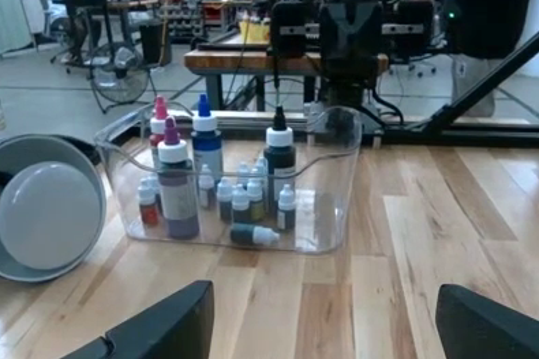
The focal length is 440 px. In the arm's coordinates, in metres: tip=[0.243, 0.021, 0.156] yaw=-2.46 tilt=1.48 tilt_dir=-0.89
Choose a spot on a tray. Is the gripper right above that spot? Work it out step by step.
Tray: at (318, 239)
Where the gripper would land: below the picture
Error right in the picture: about 0.012 m
Error up in the picture: about 0.298 m
Picture right, in the arm's axes = (cos(yaw), sin(yaw)) = (cos(-2.46), sin(-2.46)) = (-0.777, -0.630)
Picture up, in the arm's axes = (-sin(yaw), cos(yaw)) = (0.630, -0.777)
Move = error right * picture right + error up * picture up = 0.012 * (-0.777, -0.630) + 0.298 * (0.630, -0.777) = (0.178, -0.239) m
Goal = tip + move = (0.243, 0.021) + (0.178, -0.239) = (0.421, -0.218) m
Distance to move = sqrt(0.178^2 + (-0.239)^2) = 0.298 m
Lined up (within 0.02 m)? 0.298 >= 0.02, so no
